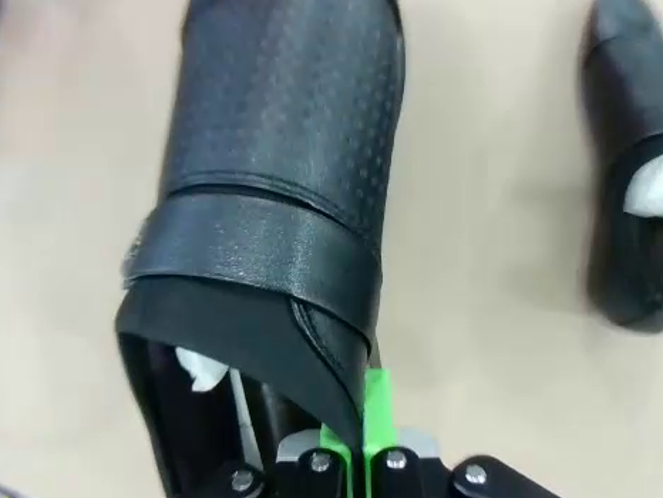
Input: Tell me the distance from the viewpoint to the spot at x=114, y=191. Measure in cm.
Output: 42.6 cm
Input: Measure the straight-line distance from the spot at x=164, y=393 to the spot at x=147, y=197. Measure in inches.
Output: 12.9 in
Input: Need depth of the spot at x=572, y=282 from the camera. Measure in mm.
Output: 363 mm
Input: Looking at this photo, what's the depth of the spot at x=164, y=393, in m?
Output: 0.123 m
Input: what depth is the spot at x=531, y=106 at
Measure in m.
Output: 0.365 m
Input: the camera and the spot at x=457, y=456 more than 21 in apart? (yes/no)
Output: No
